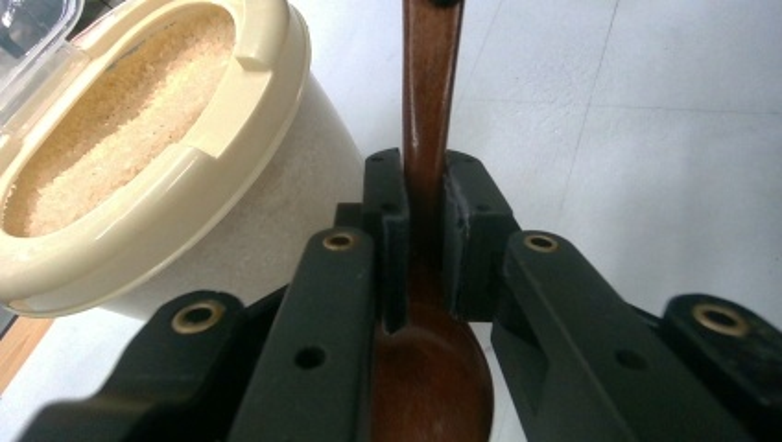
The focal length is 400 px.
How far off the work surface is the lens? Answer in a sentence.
It's 22.8 centimetres up.
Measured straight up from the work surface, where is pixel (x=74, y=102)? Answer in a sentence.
It's 14.1 centimetres up.
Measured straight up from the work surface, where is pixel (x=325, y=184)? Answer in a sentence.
Its height is 7.9 centimetres.
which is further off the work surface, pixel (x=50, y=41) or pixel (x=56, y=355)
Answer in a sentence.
It's pixel (x=50, y=41).
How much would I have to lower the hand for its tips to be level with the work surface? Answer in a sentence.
The tips are 14.1 centimetres up.
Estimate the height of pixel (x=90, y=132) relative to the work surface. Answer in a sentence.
It's 12.7 centimetres up.
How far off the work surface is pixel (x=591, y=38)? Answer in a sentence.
It's 0.0 centimetres up.
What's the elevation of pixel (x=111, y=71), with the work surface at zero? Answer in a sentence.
It's 13.8 centimetres up.
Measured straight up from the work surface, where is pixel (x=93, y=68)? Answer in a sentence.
It's 14.4 centimetres up.
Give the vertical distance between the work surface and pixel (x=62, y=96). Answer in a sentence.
Its height is 14.6 centimetres.
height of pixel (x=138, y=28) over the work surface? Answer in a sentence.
Its height is 14.5 centimetres.
